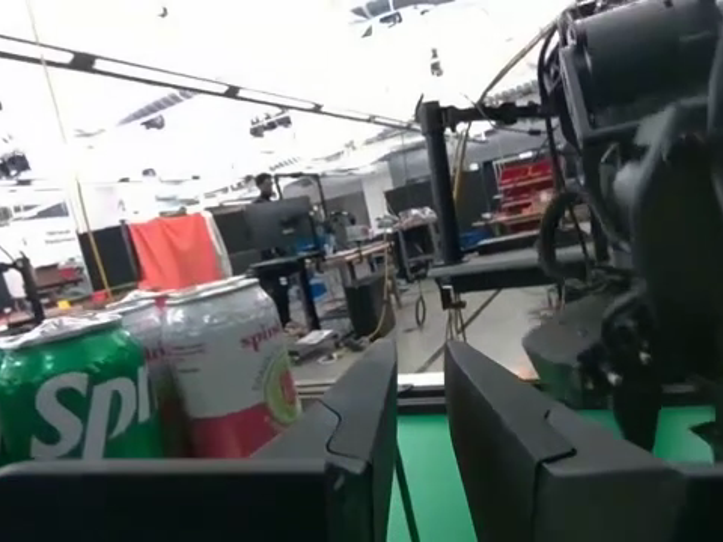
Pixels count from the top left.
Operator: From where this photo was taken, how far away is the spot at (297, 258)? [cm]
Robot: 436.1
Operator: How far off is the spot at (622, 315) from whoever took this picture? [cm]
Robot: 23.7
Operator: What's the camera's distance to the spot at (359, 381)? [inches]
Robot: 3.2
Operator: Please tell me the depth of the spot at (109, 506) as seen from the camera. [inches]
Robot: 1.4
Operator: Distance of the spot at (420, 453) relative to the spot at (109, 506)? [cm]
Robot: 60.2
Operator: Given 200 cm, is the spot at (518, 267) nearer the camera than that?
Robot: Yes.
